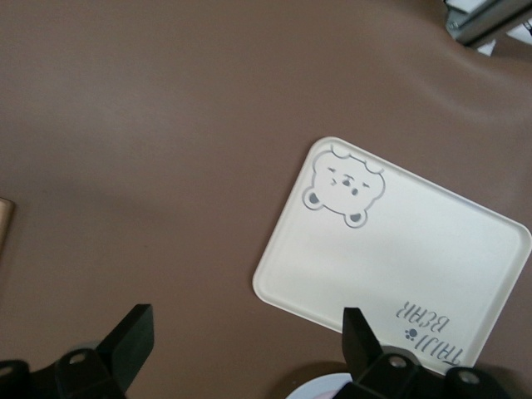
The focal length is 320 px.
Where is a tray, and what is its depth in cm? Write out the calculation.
Location: (370, 237)
Opposite edges: (283, 211), (499, 312)
Apparent size = √((499 - 283)² + (312 - 211)²) = 238 px
True size ≈ 38.6 cm
Distance = focal length · true size / apparent size = 320 · 38.6 / 238 = 51.9 cm
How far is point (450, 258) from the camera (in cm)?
50.1
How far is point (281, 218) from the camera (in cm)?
48.3
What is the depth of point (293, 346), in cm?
50.2
